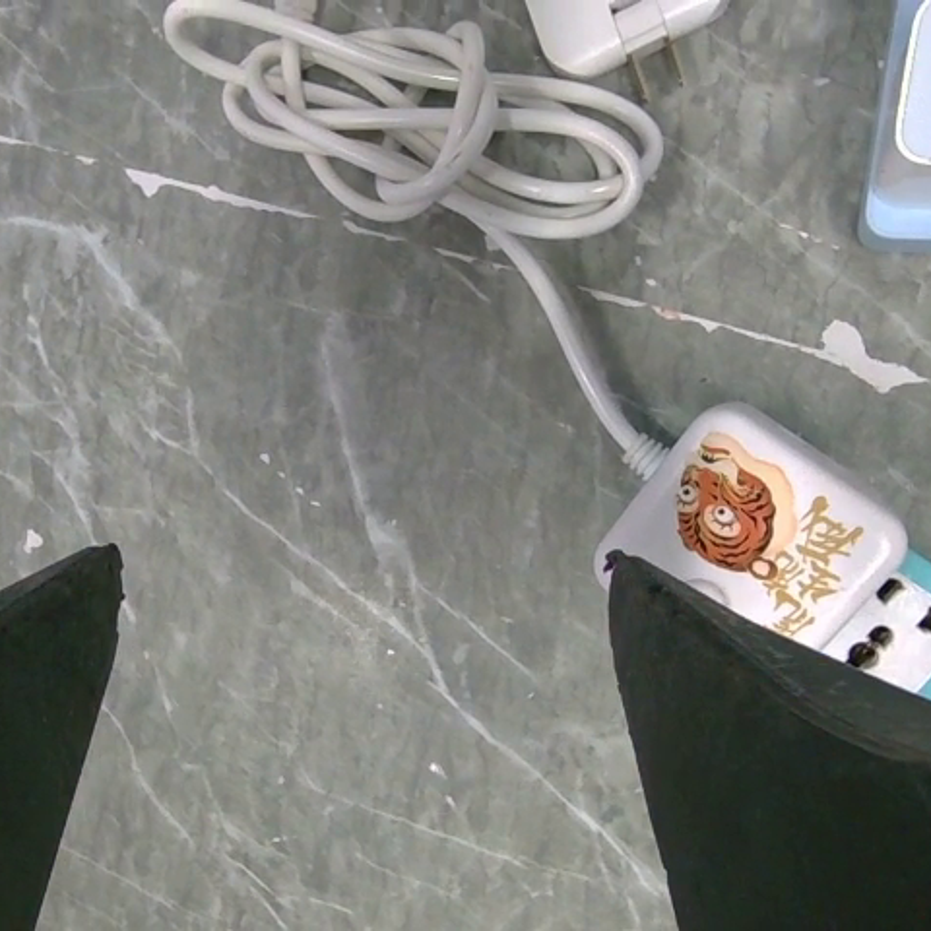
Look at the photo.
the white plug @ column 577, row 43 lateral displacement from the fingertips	6.8 cm to the right
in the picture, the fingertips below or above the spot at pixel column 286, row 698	above
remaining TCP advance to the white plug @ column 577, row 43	22.1 cm
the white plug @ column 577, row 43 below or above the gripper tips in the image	above
